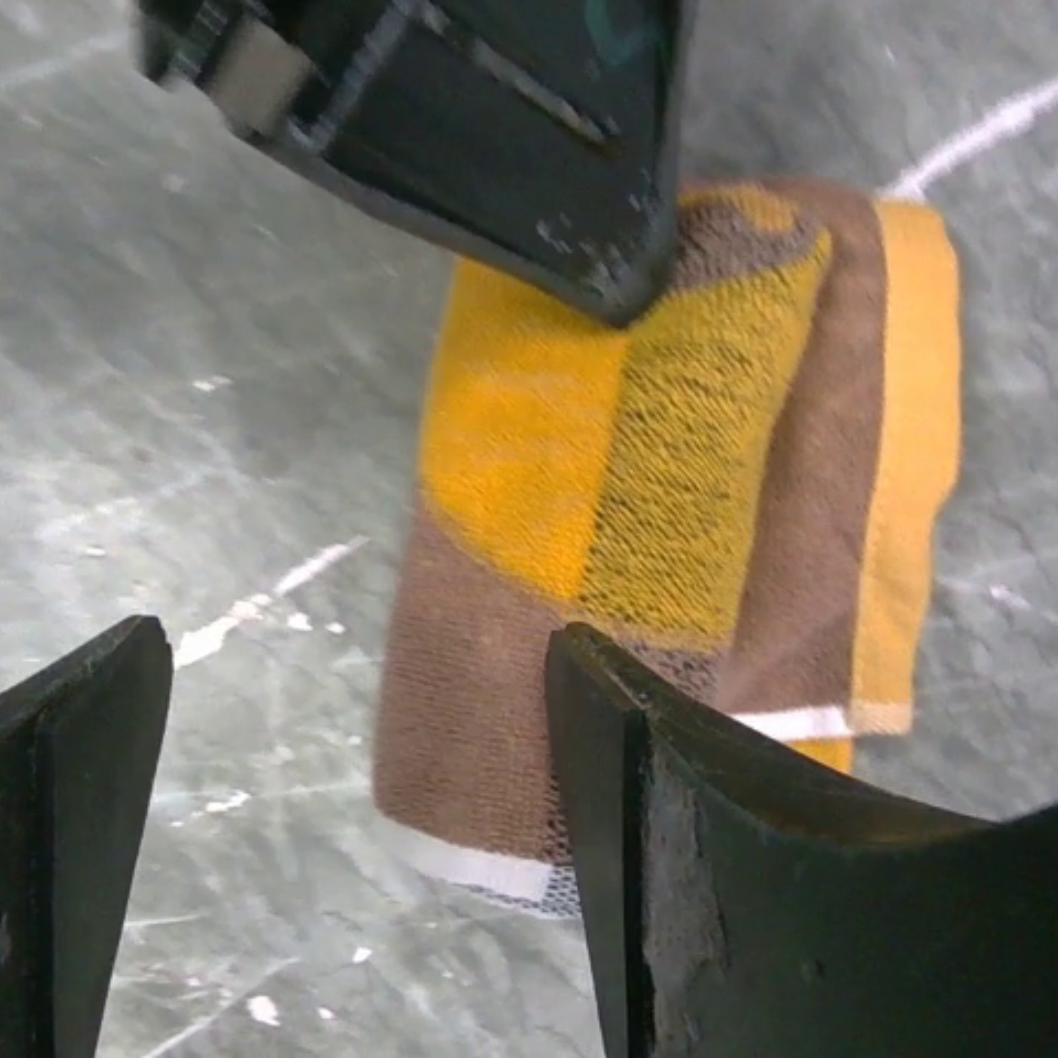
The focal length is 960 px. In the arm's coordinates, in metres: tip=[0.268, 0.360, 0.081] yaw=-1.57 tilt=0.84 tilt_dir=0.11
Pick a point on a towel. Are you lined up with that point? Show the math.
Towel: at (688, 468)
Where the gripper would land if it went straight down: (385, 616)
Offset right in the image ≈ 0.055 m
Offset up in the image ≈ 0.027 m
Image right, in the arm's axes = (cos(yaw), sin(yaw)) = (cos(-1.57), sin(-1.57)) = (0.001, -1.000)
Image up, in the arm's axes = (-sin(yaw), cos(yaw)) = (1.000, 0.001)
Move = offset right × image right + offset up × image up = 0.055 × (0.001, -1.000) + 0.027 × (1.000, 0.001) = (0.027, -0.055) m
Goal = tip + move = (0.268, 0.360) + (0.027, -0.055) = (0.295, 0.305) m
Distance to move = √(0.027² + (-0.055)²) = 0.061 m
Lined up (within 0.02 m)? 0.061 ≥ 0.02, so no
